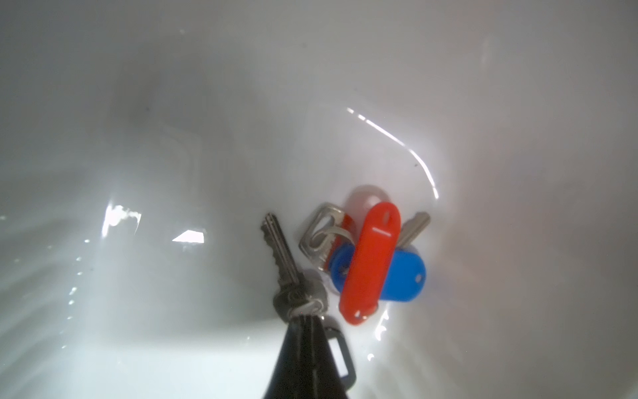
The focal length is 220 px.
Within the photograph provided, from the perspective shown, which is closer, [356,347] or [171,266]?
[171,266]

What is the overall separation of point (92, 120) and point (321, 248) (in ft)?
0.286

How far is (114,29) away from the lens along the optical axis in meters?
0.064

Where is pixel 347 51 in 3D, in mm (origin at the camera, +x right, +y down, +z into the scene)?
(12, -47, 76)

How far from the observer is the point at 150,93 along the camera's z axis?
0.070 metres

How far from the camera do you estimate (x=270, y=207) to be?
0.288ft

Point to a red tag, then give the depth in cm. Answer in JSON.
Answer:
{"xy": [374, 262], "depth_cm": 8.5}

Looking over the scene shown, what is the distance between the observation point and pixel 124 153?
0.073 m

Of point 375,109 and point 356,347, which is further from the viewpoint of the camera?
point 356,347

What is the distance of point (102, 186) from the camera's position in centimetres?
7.4

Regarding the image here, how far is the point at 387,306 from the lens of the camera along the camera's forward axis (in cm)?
11.5

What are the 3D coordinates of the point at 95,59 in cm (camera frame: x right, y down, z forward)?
(-6.3, -3.8, 6.5)

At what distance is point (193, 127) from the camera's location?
0.244 feet

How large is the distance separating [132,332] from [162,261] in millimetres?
33

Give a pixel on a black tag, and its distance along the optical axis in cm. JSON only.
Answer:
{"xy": [342, 358], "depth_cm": 11.4}

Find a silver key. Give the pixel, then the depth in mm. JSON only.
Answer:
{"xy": [281, 256], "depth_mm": 94}

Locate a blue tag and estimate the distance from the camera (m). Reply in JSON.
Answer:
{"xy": [404, 275], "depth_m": 0.100}

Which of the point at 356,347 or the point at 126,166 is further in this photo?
the point at 356,347

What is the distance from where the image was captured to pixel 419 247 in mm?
105

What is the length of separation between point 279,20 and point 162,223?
7.6 centimetres
